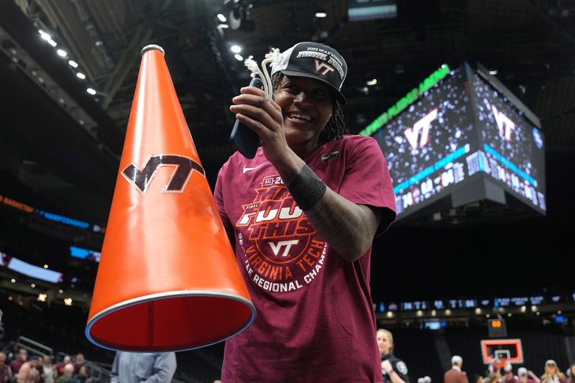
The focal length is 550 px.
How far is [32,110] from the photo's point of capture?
11180mm

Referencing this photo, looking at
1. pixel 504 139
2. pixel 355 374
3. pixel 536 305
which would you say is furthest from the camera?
pixel 536 305

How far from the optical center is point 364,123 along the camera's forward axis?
13.0 metres

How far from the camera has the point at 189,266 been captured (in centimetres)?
87

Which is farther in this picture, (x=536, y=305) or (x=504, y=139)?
(x=536, y=305)

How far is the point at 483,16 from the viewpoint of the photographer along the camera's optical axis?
32.2 feet

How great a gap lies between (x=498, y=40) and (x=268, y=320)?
10579mm

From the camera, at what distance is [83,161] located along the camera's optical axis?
1355 centimetres

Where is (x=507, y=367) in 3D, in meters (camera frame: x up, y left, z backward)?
(-3.33, -4.15, -10.41)

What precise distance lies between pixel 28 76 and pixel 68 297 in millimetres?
15003

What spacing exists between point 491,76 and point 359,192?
26.1ft

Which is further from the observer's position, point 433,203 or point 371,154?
point 433,203

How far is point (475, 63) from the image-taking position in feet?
26.4

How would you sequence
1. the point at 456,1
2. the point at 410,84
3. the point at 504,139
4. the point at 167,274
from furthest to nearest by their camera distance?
the point at 410,84 > the point at 456,1 > the point at 504,139 > the point at 167,274

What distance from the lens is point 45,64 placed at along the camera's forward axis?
9727mm

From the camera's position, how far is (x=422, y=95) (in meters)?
8.40

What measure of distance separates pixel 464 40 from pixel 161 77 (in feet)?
34.2

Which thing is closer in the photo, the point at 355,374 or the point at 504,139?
the point at 355,374

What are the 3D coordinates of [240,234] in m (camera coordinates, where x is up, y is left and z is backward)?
(-0.10, 0.11, -1.23)

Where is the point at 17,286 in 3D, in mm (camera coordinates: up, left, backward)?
(-3591, 10214, -20844)

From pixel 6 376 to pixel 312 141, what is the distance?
954cm

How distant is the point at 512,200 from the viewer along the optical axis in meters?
7.39

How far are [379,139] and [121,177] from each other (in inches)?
335
